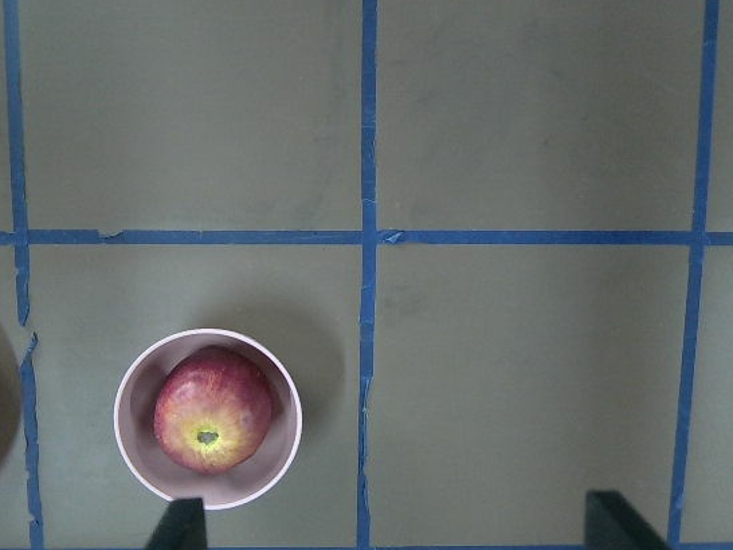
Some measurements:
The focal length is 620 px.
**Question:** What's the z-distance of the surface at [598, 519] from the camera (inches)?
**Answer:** 6 in

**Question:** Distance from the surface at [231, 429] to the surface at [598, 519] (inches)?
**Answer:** 11 in

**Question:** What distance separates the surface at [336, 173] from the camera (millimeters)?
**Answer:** 431 mm

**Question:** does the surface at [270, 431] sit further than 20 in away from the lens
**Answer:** no

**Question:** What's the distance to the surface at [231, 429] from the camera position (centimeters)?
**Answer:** 38 cm

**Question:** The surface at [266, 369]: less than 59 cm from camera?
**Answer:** yes

